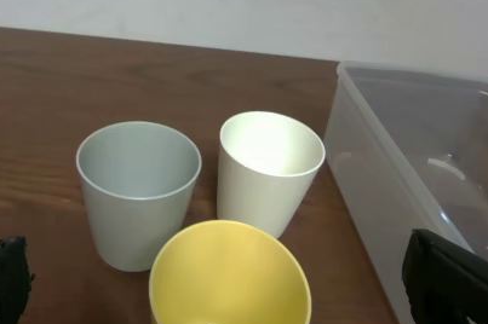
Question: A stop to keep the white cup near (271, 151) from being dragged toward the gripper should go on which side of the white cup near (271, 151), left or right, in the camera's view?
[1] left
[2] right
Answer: [1]

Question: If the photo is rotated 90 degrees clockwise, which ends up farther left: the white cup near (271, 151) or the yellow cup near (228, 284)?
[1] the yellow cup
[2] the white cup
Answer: [1]

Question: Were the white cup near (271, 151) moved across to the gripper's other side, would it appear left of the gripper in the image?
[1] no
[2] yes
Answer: [2]

